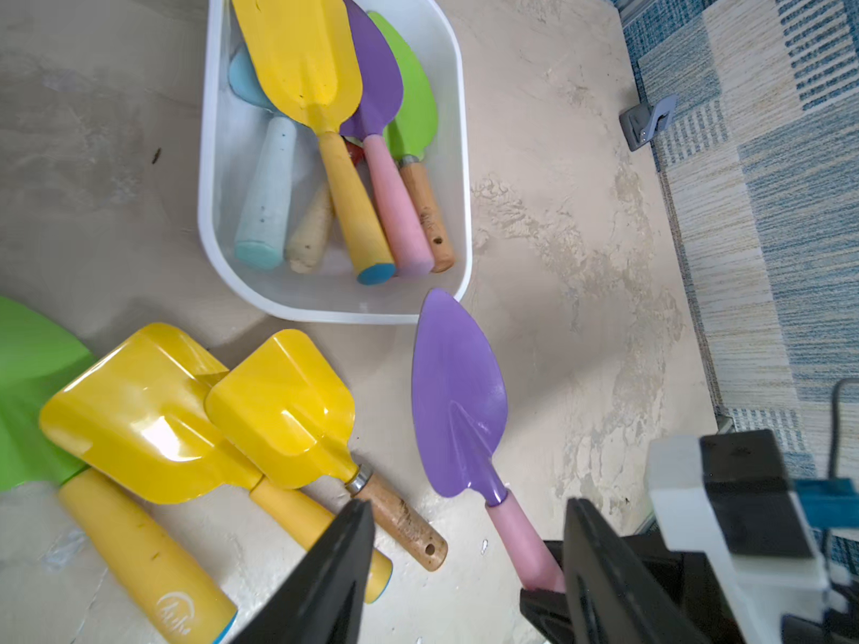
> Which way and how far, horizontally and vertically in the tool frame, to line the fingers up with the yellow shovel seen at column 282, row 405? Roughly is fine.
Left: 11 centimetres / down: 5 centimetres
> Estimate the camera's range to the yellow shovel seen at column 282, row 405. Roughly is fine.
Around 21 centimetres
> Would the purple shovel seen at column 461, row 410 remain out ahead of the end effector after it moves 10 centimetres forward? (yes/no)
No
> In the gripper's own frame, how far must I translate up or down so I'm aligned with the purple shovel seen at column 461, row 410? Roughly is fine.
Down: 4 centimetres
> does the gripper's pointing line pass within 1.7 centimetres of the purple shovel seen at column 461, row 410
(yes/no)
No
